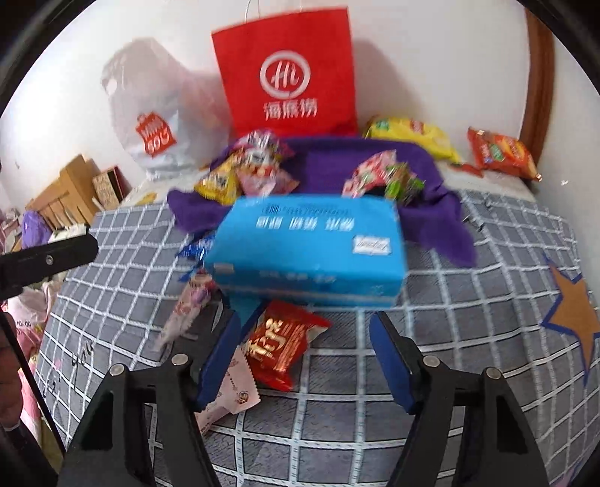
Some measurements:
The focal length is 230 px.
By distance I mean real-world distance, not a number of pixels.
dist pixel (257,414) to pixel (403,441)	0.107 meters
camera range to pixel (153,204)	0.331 meters
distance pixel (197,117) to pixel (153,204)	0.179 meters
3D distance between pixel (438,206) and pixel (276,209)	0.175 meters
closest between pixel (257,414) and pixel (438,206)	Pixel (257,414)
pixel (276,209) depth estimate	0.195 meters
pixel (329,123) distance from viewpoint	0.345 meters
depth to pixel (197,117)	0.340 meters
